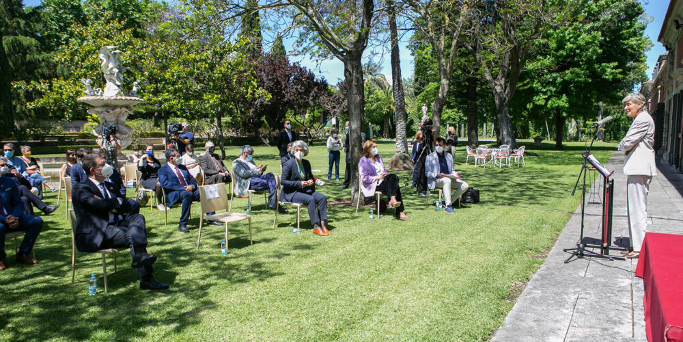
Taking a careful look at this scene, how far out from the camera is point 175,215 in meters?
8.45

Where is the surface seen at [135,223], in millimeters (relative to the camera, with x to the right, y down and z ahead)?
(-2272, 576, 4602)

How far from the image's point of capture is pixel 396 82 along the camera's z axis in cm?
1678

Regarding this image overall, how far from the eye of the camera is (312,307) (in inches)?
160

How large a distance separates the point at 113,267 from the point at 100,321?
1.80 meters

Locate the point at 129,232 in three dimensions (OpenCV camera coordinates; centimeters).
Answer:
(-232, 67, 455)

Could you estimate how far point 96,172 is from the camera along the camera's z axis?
15.5 feet

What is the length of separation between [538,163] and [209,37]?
15811mm

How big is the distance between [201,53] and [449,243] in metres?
18.3

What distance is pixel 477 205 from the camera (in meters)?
9.25

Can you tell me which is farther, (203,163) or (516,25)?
(516,25)

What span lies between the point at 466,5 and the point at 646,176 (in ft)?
24.5

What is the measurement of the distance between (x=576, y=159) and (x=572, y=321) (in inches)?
802

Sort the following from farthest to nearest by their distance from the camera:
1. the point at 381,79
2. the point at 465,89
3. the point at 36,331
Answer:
1. the point at 381,79
2. the point at 465,89
3. the point at 36,331

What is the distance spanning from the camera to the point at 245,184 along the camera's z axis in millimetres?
8438

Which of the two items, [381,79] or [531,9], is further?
[381,79]

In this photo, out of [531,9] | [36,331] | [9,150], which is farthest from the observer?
[531,9]

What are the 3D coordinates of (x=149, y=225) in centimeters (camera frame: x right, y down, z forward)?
(-352, 99, 764)

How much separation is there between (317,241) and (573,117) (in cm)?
2796

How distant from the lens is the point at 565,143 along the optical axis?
38281mm

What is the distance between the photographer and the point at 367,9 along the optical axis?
9.11 metres

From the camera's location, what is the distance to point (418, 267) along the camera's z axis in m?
5.15

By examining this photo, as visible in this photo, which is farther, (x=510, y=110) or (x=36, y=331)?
(x=510, y=110)
